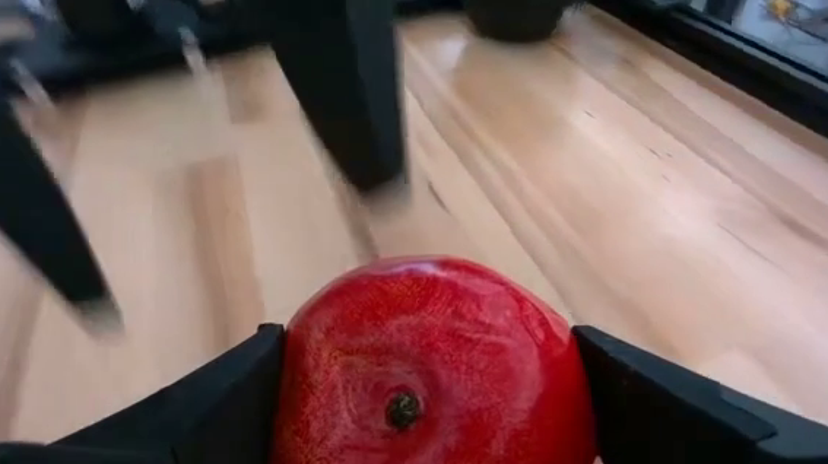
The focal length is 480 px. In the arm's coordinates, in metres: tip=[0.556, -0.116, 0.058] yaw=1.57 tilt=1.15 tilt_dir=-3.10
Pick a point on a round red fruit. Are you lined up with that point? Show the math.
Round red fruit: at (422, 384)
Going straight down, the gripper lands at: (435, 344)
Gap right in the image ≈ -0.003 m
Gap up in the image ≈ -0.024 m
Image right, in the arm's axes = (cos(yaw), sin(yaw)) = (cos(1.57), sin(1.57)) = (0.001, 1.000)
Image up, in the arm's axes = (-sin(yaw), cos(yaw)) = (-1.000, 0.001)
Move = gap right × image right + gap up × image up = -0.003 × (0.001, 1.000) + (-0.024) × (-1.000, 0.001) = (0.024, -0.003) m
Goal = tip + move = (0.556, -0.116) + (0.024, -0.003) = (0.580, -0.119) m
Distance to move = √(0.024² + (-0.003)²) = 0.024 m
Lined up (within 0.02 m)? 0.024 ≥ 0.02, so no
